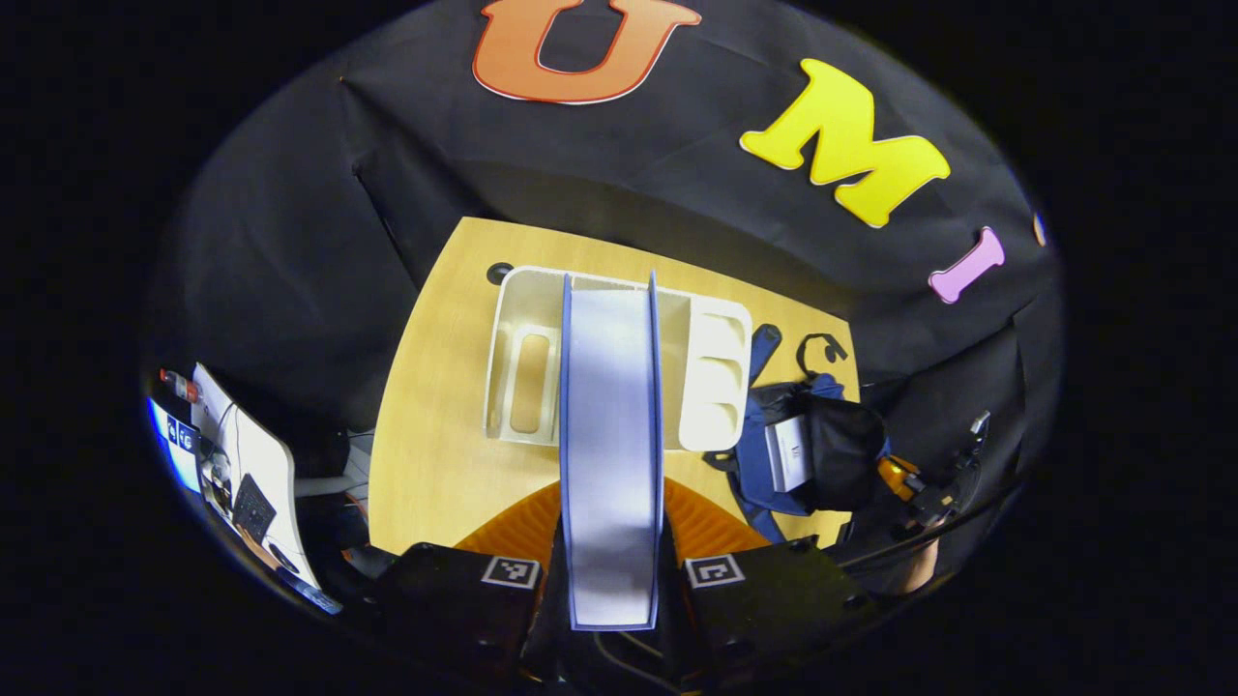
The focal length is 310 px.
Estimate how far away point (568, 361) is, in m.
0.118
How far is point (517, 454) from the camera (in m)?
0.427
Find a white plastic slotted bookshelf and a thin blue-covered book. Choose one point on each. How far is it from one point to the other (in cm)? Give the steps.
White plastic slotted bookshelf: at (716, 372), depth ≈ 38.6 cm
Thin blue-covered book: at (612, 435), depth ≈ 11.1 cm
Difference across the image ≈ 13.1 cm
Depth difference = 38.6 − 11.1 = 27.5 cm
Straight-line distance = √(difference across the image² + depth difference²) = √(13.1² + 27.5²) = 30.5 cm
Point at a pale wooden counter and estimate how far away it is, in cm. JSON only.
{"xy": [435, 454], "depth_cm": 38.4}
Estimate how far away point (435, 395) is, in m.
0.416
